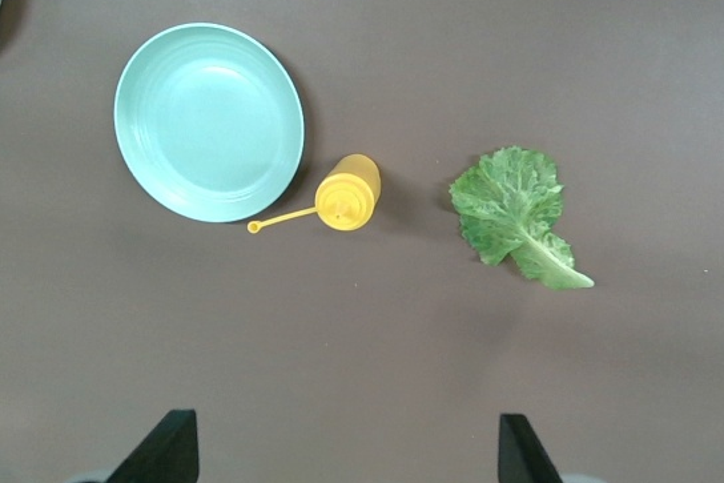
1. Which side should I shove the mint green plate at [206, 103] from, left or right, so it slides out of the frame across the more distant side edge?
left
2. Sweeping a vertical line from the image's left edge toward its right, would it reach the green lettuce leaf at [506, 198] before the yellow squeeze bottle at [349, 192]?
no
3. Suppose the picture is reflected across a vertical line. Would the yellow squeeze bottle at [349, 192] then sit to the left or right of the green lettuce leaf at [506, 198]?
right
